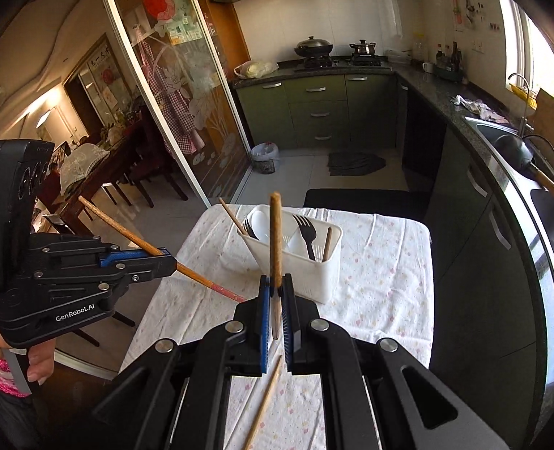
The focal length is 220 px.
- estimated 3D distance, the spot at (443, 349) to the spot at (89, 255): 1.02 m
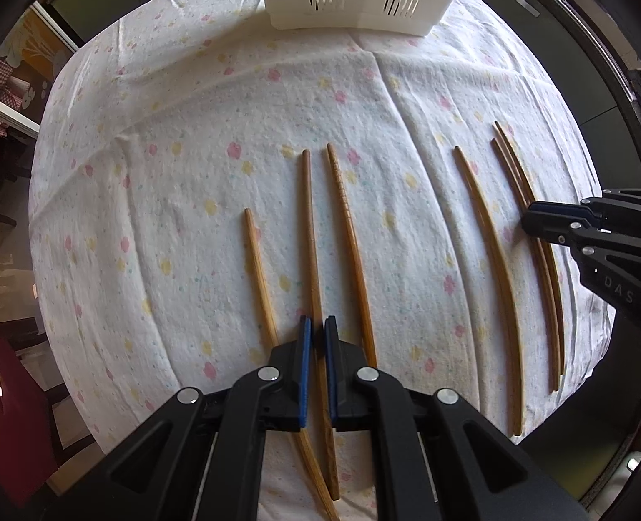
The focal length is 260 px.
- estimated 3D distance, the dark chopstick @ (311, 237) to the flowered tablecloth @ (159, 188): 0.09 m
